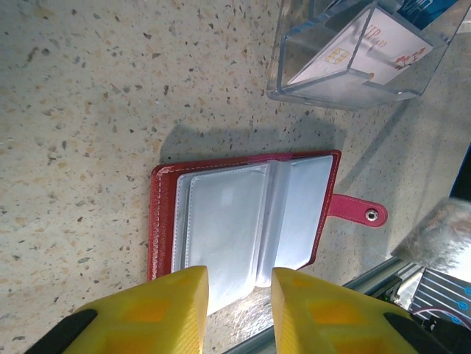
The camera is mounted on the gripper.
Is the red card holder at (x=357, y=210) positioned less than 34 centimeters from the arm's fingertips? True or false? Answer: True
